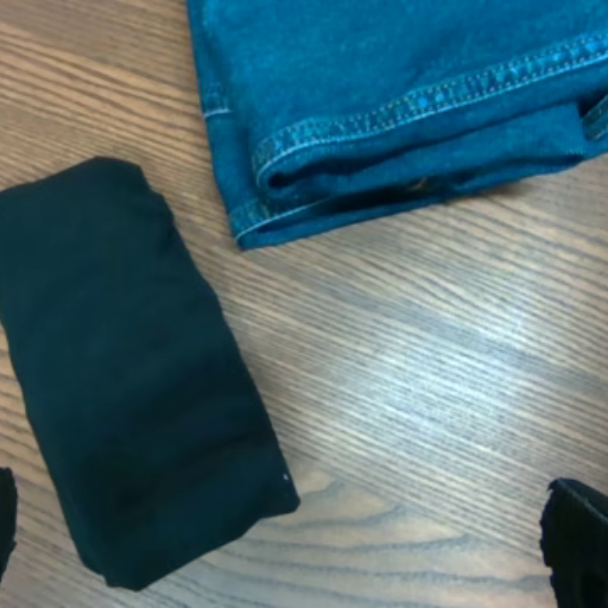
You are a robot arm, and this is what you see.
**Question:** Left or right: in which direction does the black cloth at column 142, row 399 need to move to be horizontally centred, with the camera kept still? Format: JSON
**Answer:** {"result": "right"}

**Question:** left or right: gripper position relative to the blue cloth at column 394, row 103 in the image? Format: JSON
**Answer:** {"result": "left"}

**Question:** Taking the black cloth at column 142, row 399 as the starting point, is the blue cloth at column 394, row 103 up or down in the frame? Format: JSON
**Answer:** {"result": "up"}

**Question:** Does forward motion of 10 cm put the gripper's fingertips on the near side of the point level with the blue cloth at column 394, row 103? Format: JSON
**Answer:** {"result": true}

